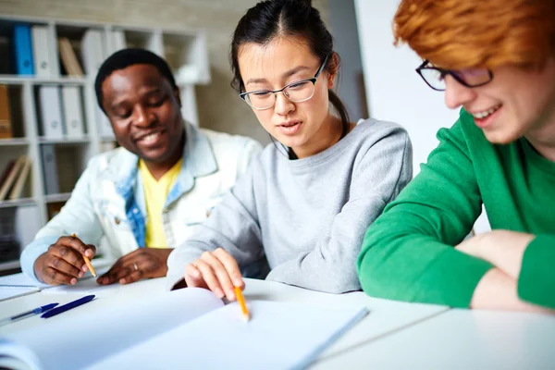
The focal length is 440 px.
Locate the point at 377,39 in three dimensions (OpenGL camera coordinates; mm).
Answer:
(477, 692, -2109)

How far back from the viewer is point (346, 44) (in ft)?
16.2

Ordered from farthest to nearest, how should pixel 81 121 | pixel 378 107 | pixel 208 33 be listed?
pixel 208 33 > pixel 81 121 > pixel 378 107

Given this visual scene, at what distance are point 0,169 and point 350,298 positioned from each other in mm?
3204

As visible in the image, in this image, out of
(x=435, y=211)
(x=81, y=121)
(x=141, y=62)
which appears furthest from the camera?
(x=81, y=121)

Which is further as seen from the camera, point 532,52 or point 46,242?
point 46,242

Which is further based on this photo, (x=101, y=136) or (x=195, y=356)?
(x=101, y=136)

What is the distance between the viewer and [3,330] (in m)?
0.86

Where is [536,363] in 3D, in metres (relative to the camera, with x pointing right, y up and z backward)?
(0.26, -0.18, -0.44)

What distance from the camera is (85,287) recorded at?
1211 millimetres

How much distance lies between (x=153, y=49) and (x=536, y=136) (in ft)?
10.7

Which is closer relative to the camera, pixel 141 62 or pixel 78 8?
pixel 141 62

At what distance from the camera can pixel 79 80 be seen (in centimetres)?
316

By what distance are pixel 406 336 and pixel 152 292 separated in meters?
0.66

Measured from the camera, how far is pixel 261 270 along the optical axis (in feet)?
4.67

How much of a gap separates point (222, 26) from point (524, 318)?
424 cm

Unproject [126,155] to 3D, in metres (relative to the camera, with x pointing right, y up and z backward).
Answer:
(-0.66, 0.13, -1.93)

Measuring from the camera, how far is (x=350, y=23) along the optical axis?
5000 mm

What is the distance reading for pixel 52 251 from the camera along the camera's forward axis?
1.25 metres

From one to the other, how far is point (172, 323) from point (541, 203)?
2.27ft

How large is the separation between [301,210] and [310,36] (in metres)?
0.46

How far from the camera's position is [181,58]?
12.8ft

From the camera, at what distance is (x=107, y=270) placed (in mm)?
1354
